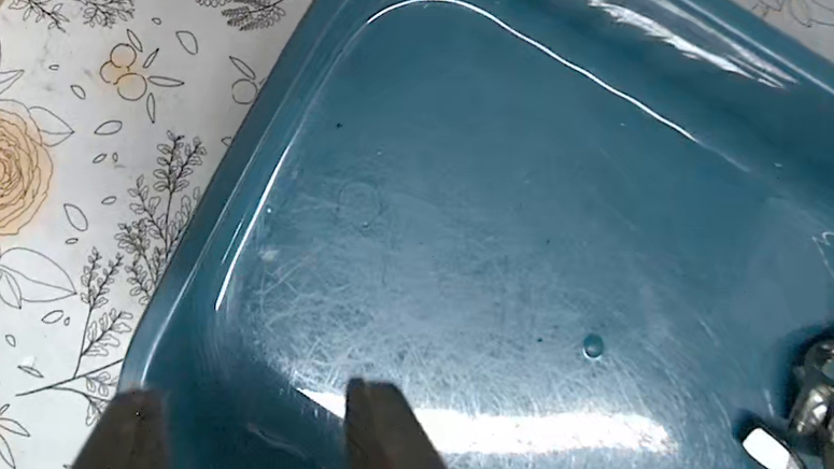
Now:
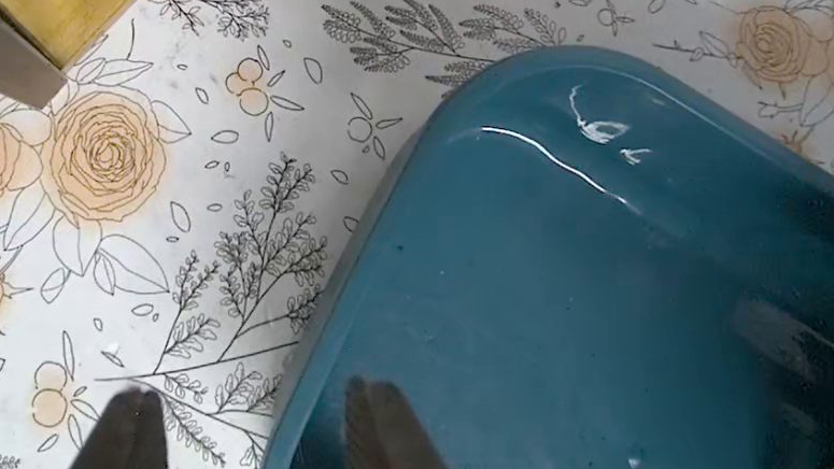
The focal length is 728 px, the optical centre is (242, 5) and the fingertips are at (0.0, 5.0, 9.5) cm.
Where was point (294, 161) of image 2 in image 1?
[182, 137]
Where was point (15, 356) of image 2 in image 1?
out of view
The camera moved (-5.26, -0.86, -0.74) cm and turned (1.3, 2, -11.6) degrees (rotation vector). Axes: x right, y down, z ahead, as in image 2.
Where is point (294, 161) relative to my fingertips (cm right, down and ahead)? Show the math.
Same point in image 1: (182, 137)
Lens distortion: small
Without the rotation = (182, 137) rotated by (-1.3, -2, 11.6) degrees = (129, 137)
Parallax in x = 129 − 294 = -165 px
Pixels from centre = 129 − 242 = -113 px
Depth = (focal length × move right − pixels from centre × move ahead) ÷ parallax = (728 × (-5.26) − (-113) × (-0.74)) ÷ (-165) = (-3829.28 − 83.62) ÷ (-165) = -3912.9 ÷ (-165) = 23.7 cm
Right of the camera ≈ 1.7 cm
Down from the camera ≈ 4.8 cm
Offset = (right, down, depth) − fingertips = (1.7, 4.8, 23.7) − (0.0, 5.0, 9.5) = (1.7, -0.2, 14.2) cm
Between the fingers? no
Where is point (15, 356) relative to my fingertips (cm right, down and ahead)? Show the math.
Same point in image 1: out of view, so can't triangulate
Estimated depth ≈ 22.2 cm
Right of the camera ≈ -6.9 cm
Down from the camera ≈ 10.0 cm
Offset = (right, down, depth) − fingertips = (-6.9, 10.0, 22.2) − (0.0, 5.0, 9.5) = (-6.9, 5.0, 12.7) cm
Between the fingers? no
